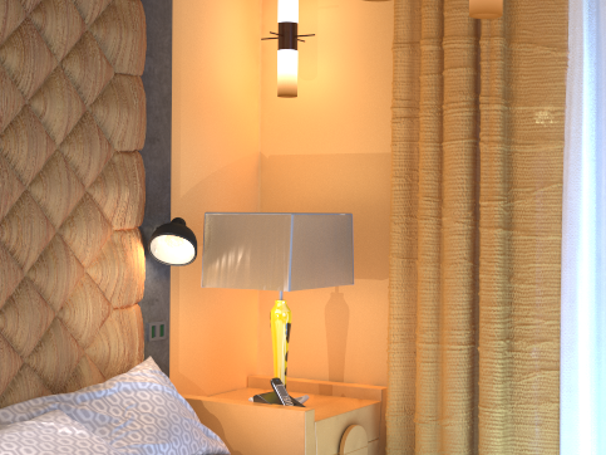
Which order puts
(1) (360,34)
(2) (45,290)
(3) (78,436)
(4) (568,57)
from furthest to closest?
(1) (360,34)
(4) (568,57)
(2) (45,290)
(3) (78,436)

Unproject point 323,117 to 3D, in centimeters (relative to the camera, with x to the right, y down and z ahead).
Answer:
(9, -49, 495)

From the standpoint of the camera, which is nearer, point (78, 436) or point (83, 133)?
point (78, 436)

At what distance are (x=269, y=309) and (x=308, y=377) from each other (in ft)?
1.19

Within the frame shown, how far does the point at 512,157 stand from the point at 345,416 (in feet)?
4.01

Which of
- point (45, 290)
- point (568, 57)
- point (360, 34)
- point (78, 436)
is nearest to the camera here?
point (78, 436)

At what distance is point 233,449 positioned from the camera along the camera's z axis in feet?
14.3

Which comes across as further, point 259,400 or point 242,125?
point 242,125

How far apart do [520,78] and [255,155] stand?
1365mm

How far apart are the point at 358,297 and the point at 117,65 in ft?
4.80

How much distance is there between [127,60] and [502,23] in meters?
1.45

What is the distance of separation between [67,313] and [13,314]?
263mm

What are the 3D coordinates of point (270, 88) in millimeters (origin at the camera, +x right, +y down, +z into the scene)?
(-148, -635, 5099)

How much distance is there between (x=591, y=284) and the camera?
13.8 ft

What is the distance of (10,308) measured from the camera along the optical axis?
12.4ft

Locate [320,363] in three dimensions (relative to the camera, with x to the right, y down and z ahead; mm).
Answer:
(80, 606, 4971)

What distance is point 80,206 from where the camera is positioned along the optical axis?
4051 millimetres

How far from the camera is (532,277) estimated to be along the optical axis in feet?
14.0

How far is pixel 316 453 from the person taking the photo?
4.27 metres

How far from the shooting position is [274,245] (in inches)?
168

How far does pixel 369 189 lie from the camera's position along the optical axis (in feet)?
15.8

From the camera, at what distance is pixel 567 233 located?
419 centimetres
